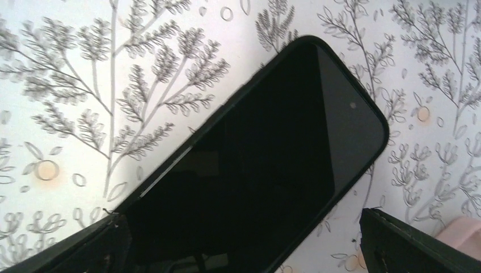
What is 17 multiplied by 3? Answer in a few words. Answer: It is 51
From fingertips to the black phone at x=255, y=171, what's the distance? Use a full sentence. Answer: The gap from the gripper tips to the black phone at x=255, y=171 is around 1.3 inches.
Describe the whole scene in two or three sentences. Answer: A black smartphone with a dark, glossy screen lies diagonally on a pale surface printed with leafy branches and small orange dots. Two dark gripper fingers reach in from the bottom left and bottom right. Part of something pink is visible at the right edge.
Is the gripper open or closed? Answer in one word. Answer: Open
